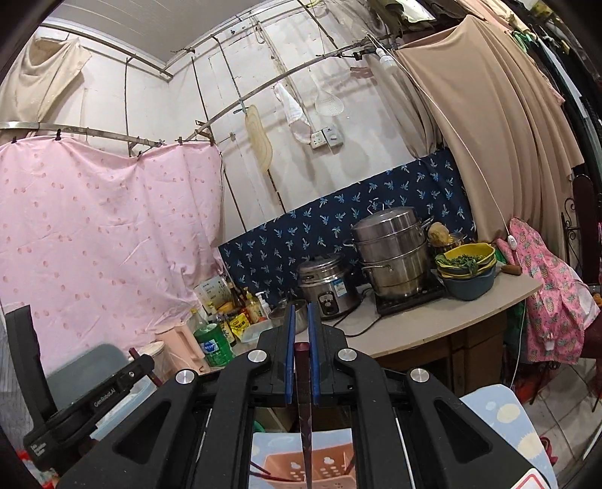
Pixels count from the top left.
[request] Depth-wise, point (478,241) or point (211,63): which comes first?
[reply] Point (478,241)
[request] Which object has the greater depth, point (242,91) or point (475,141)?
[reply] Point (242,91)
[request] Which is nearer to us in this shot, point (257,190) or point (343,257)?
[reply] Point (343,257)
[request] What distance separates point (165,304) from the camera?
[reply] 901 mm
